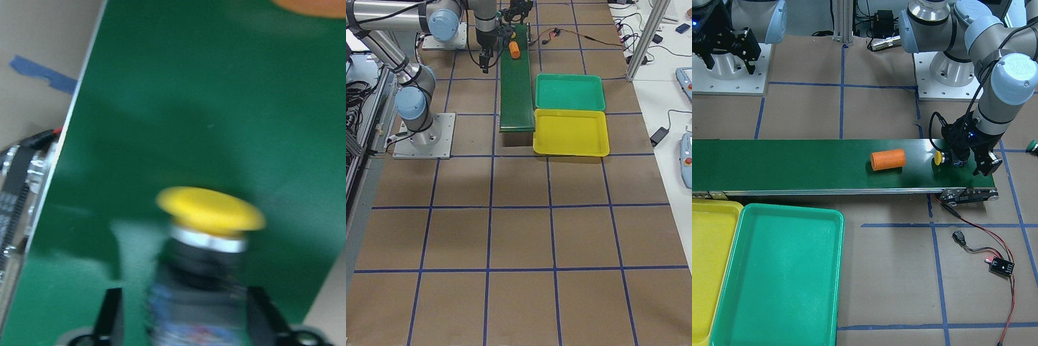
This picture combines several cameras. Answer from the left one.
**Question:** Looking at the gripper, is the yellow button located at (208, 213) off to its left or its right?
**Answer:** Right, that's it.

